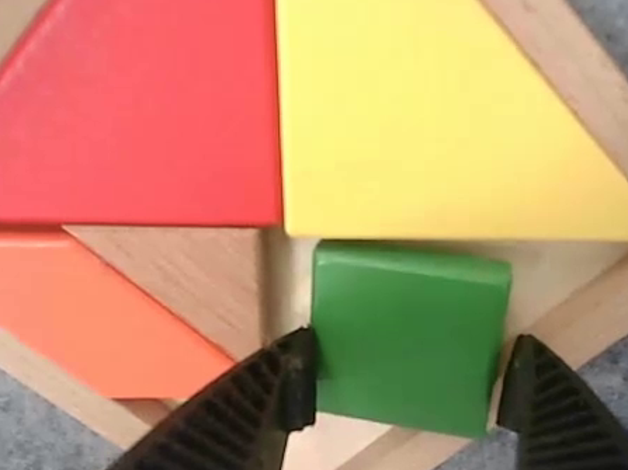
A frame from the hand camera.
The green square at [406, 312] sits 4.6 in from the camera.
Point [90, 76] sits 4.3 in from the camera.
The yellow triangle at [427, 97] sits 4.2 in from the camera.
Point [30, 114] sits 4.4 in from the camera.
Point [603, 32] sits 4.4 in from the camera.
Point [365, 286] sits 4.6 in from the camera.
